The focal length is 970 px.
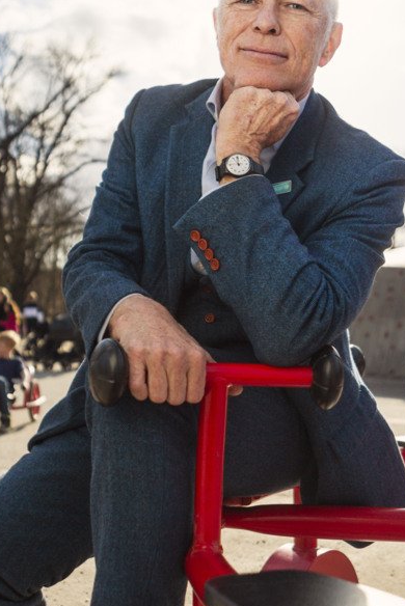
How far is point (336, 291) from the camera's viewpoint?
63.4 inches

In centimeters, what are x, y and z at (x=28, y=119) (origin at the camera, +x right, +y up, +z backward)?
(-524, 553, -2911)

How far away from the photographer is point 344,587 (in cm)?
103

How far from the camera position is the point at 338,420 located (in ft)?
5.64

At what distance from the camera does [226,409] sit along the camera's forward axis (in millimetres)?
1626

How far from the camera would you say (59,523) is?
67.6 inches

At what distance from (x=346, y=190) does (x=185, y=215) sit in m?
0.31

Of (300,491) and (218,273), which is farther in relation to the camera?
(300,491)

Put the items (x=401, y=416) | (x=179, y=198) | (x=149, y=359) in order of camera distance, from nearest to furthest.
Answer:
(x=149, y=359), (x=179, y=198), (x=401, y=416)

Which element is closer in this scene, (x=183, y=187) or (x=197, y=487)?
(x=197, y=487)

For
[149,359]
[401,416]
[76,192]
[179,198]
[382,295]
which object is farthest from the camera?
[76,192]

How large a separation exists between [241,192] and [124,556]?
619 mm

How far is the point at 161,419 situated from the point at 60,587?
2.19 metres

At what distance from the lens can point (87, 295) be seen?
173 cm

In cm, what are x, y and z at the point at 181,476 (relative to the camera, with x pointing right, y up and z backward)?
(-3, -28, -155)

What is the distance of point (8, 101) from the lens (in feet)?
96.2

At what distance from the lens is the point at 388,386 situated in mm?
13271

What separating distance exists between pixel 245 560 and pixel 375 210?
246 centimetres

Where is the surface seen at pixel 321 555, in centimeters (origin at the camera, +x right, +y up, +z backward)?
(26, -56, -217)

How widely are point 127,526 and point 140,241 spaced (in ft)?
2.11

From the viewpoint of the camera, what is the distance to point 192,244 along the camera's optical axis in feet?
5.71

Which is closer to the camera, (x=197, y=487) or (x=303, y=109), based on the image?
(x=197, y=487)

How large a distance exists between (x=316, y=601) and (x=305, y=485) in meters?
0.87
